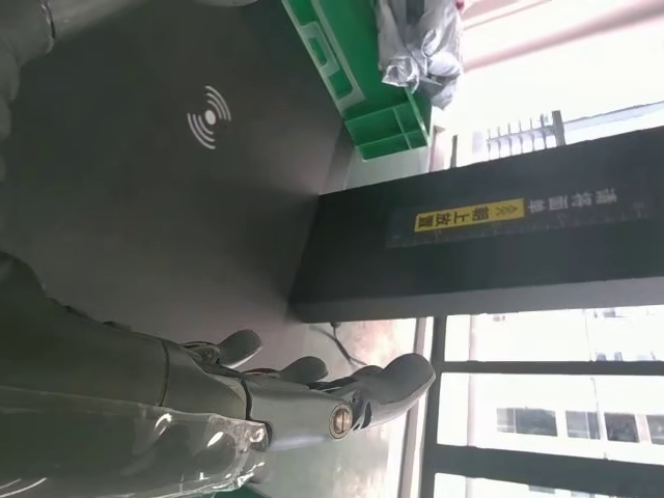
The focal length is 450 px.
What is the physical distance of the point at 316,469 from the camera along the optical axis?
1.459ft

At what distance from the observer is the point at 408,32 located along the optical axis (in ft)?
1.539

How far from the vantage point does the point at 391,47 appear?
1.560ft

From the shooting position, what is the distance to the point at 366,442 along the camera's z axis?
569mm

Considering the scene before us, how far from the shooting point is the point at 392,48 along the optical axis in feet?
1.559
